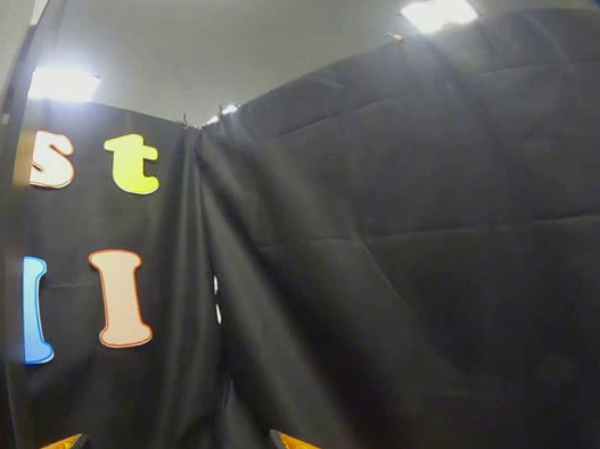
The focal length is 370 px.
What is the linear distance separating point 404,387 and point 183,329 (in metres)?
0.653

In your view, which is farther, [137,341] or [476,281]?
[137,341]

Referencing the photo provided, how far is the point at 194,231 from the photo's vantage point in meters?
1.086

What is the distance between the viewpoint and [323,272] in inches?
31.43

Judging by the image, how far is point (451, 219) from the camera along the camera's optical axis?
65.2 centimetres

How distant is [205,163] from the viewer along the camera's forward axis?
3.773 ft

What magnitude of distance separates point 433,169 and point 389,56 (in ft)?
1.138

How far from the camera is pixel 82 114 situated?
37.54 inches

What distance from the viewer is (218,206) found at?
108.6cm

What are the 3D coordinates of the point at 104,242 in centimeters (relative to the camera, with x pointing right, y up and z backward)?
(-52.1, -4.4, -87.6)

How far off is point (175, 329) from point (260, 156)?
610 millimetres

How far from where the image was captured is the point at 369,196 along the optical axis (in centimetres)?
77.1

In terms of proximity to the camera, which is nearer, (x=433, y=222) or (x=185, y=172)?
(x=433, y=222)

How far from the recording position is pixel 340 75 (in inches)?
34.00

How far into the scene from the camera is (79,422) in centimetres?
66.3

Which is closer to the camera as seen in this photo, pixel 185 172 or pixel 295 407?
pixel 295 407

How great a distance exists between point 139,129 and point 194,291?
64.1 centimetres

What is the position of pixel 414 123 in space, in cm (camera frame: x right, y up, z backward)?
(25.9, 24.8, -72.5)

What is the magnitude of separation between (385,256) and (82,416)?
33.73 inches

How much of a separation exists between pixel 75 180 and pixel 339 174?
0.696 meters

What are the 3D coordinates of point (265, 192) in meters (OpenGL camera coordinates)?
(-0.085, 0.093, -0.943)
